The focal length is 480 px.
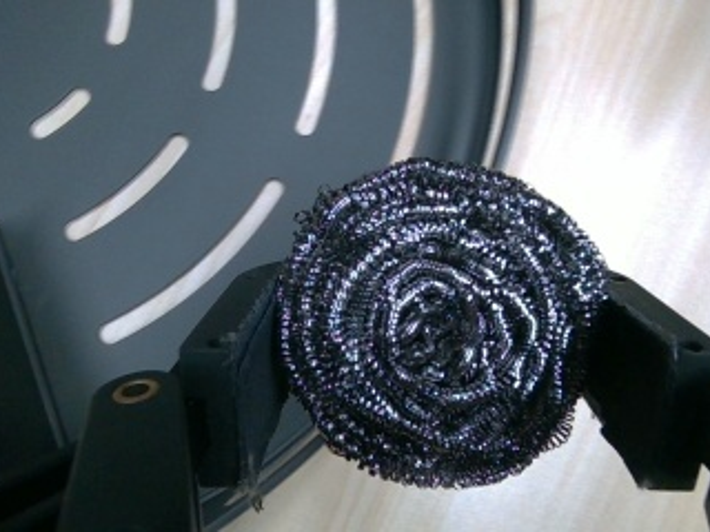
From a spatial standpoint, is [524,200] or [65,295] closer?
[524,200]

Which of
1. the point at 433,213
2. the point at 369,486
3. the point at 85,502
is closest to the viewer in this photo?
the point at 85,502

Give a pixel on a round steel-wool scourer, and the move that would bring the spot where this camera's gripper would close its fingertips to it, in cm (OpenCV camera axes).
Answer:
[438,322], offset (-0.3, 0.2, -3.5)

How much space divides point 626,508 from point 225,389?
190 millimetres

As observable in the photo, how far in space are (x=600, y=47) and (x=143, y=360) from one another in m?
0.228

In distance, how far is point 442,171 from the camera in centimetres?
7.9

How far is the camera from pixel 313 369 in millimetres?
81

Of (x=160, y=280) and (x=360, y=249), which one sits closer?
(x=360, y=249)

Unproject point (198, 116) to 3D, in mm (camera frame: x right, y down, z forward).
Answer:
(-61, -59, 193)

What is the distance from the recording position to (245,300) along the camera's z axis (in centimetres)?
8.2

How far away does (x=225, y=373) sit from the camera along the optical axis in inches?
2.69

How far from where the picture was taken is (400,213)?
7.9cm

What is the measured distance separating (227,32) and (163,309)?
11.3 cm

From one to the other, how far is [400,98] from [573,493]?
0.567 feet

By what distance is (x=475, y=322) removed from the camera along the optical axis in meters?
0.078

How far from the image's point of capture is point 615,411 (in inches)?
3.12

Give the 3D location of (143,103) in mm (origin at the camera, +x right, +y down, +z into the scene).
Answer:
(-82, -64, 192)

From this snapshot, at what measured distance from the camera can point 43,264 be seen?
18.5cm
